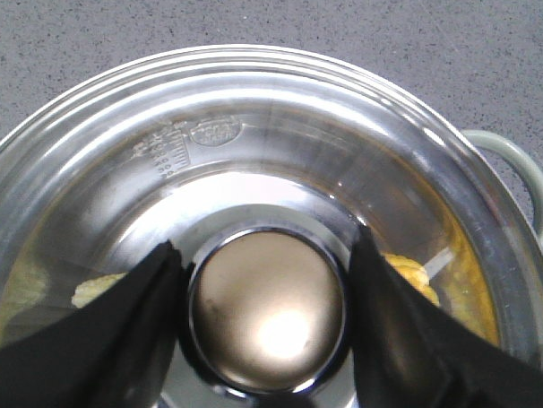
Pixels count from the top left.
How far is the spot at pixel [291, 274] from where the picture was taken in centimeters? Answer: That's 10.9 cm.
How far does the camera sit from the spot at pixel [385, 206] in centimeters? Answer: Roughly 22.4 cm.
How far does the spot at pixel [334, 67] lie from the point of view of this shot in centimeters? Answer: 20.5 cm.
From this vantage point, how far off is the steel lid knob near [264, 308] in centimeters? Answer: 10.6 cm.
